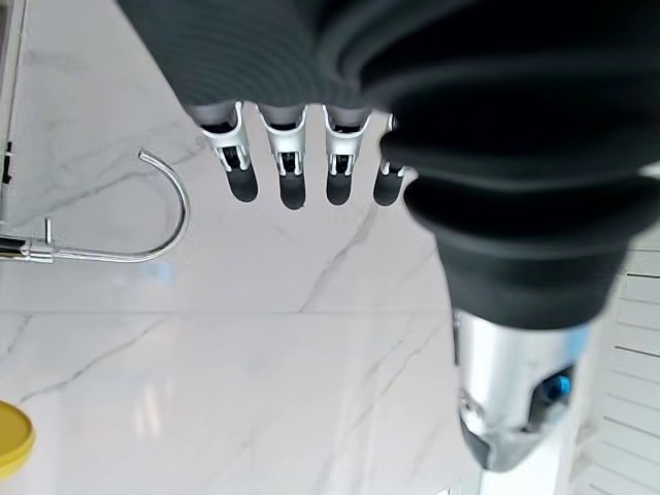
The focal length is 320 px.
In this photo, of pixel (80, 93) and pixel (443, 284), the more distant one is pixel (443, 284).
The camera is separated from pixel (235, 67) by 71 mm.
For pixel (182, 132) versus pixel (538, 335), closer to the camera is pixel (538, 335).
The estimated distance from pixel (80, 93) to pixel (437, 320) is 1250 mm.
As far as I can tell, pixel (437, 320) is 1287 mm from the camera.
